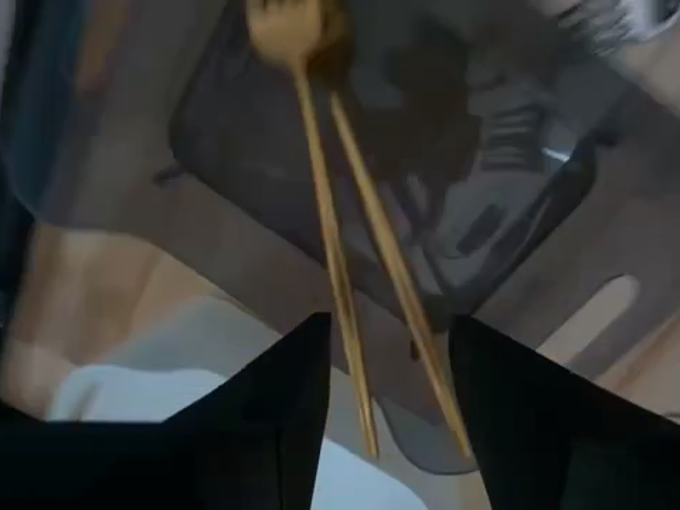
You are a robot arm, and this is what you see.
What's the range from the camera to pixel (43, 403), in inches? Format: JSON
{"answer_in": 11.8}
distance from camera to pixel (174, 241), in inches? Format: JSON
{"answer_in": 9.5}
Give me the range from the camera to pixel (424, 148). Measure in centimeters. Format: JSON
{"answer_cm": 20.2}
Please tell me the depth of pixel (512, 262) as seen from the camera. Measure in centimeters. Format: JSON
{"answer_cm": 21.4}
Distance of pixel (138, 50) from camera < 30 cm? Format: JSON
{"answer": true}
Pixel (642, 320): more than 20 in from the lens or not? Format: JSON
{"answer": false}
